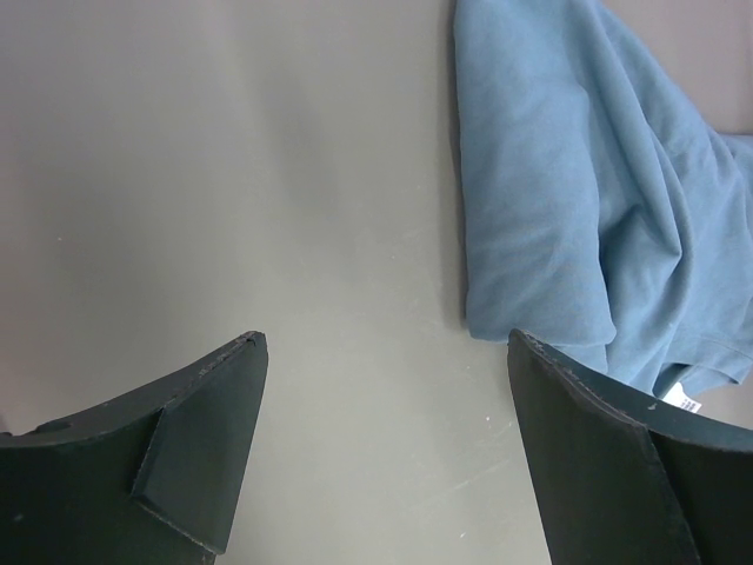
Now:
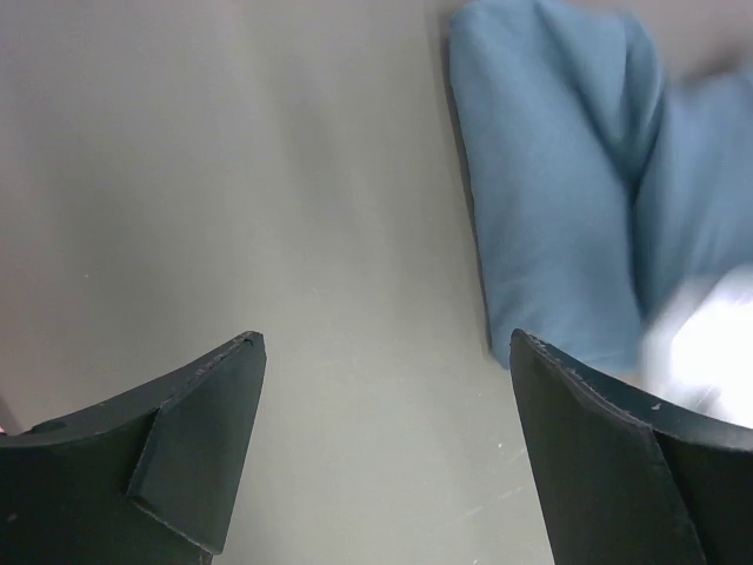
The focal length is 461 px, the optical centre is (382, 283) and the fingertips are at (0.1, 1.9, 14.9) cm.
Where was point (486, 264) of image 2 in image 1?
[470, 246]
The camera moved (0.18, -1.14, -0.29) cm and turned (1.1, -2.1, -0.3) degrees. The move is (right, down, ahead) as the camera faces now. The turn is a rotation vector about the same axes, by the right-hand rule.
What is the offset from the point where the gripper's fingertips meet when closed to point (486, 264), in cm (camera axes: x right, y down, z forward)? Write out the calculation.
Match in image 1: (470, 246)
Lens distortion: small
Without the rotation = (470, 246) rotated by (-1.1, 2.1, 0.3) degrees = (488, 255)
Disparity in y = 255 - 264 = -9 px, too small to triangulate
Depth by eye ~ 29.5 cm
Right of the camera = (x - centre x) * depth / focal length = (486 - 382) * 29.5 / 461 = 6.7 cm
Down from the camera = (y - centre y) * depth / focal length = (264 - 283) * 29.5 / 461 = -1.2 cm
From the fingertips = (right, down, depth) - fingertips = (6.7, -1.2, 29.5) - (0.1, 1.9, 14.9) = (6.6, -3.1, 14.6) cm
Between the fingers? no
